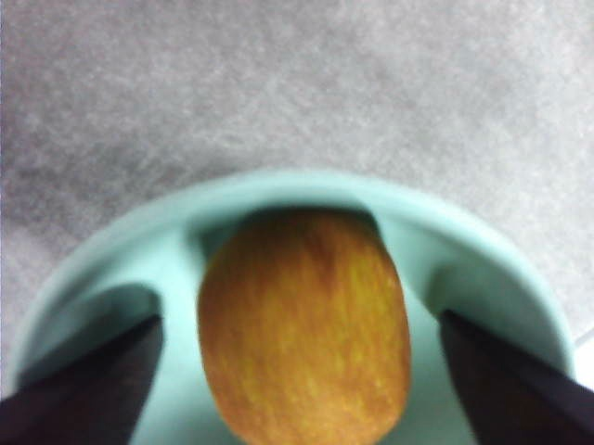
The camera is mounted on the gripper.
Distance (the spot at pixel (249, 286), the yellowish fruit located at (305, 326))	1.5 cm
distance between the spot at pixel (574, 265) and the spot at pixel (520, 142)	5.1 cm
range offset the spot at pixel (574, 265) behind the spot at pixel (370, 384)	5.1 cm
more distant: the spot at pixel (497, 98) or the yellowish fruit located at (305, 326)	The spot at pixel (497, 98)
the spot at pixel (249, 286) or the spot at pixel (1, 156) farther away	The spot at pixel (1, 156)
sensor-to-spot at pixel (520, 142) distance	12.7 cm
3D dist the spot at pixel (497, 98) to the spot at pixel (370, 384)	8.7 cm
